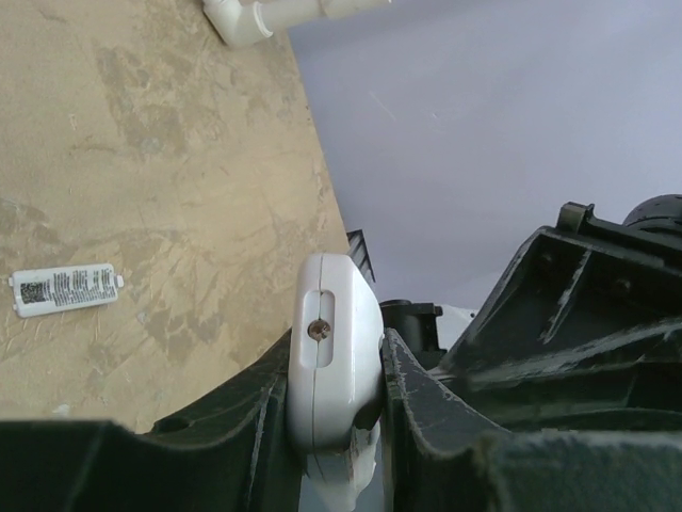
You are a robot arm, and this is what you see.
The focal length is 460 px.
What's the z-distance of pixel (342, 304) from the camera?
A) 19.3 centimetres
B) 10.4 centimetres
B) 10.4 centimetres
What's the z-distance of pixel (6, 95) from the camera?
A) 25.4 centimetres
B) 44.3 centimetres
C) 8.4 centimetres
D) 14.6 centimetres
A) 25.4 centimetres
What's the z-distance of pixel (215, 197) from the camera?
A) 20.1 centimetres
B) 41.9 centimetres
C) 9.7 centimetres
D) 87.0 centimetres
B) 41.9 centimetres
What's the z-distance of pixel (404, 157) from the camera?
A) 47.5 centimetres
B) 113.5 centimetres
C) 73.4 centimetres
C) 73.4 centimetres
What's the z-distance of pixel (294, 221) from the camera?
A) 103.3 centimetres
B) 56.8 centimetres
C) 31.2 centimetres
B) 56.8 centimetres
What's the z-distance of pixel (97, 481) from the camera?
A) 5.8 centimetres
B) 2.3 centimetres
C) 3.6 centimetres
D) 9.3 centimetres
C) 3.6 centimetres
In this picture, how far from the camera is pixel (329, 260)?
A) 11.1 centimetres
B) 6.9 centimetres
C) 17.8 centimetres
A) 11.1 centimetres
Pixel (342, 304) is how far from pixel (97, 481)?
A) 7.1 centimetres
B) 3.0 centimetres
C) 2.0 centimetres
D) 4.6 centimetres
A) 7.1 centimetres
